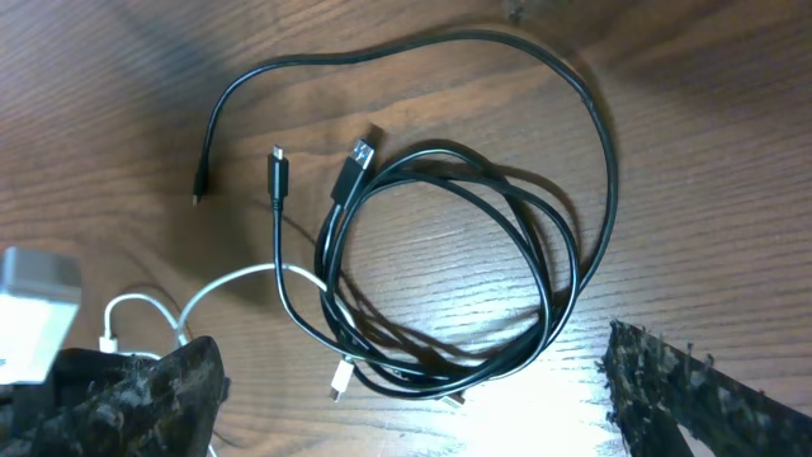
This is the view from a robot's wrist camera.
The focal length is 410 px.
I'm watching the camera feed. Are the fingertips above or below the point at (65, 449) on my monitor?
above
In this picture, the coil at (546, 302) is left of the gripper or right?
right
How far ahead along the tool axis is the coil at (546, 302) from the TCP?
~9.9 centimeters
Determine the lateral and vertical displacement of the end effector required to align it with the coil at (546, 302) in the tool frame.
right by 7.1 centimeters / down by 4.8 centimeters
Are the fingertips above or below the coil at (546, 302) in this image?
below
